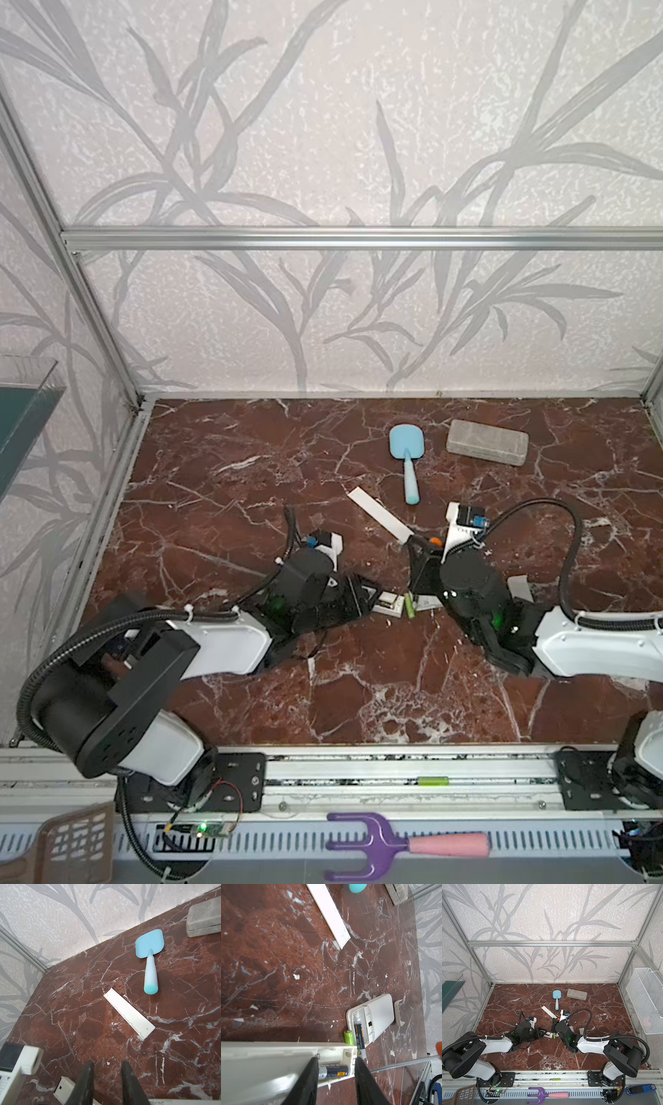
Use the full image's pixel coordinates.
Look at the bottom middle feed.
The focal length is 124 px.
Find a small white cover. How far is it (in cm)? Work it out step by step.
Position in the image: (398, 1014)
Opposite edges: (397, 1000), (400, 1026)
Size in the image = sqrt((400 - 397)^2 + (1026 - 1000)^2) = 26 px
Physical size: about 5.7 cm
Depth = focal length * physical size / size in the image = 124 * 5.7 / 26 = 27.2 cm
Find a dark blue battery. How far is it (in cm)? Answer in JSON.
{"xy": [334, 1072], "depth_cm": 10.3}
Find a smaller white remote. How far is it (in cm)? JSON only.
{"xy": [379, 1014], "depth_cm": 19.6}
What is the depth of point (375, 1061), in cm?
21.2
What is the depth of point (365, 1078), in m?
0.070
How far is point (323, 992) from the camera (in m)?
0.138
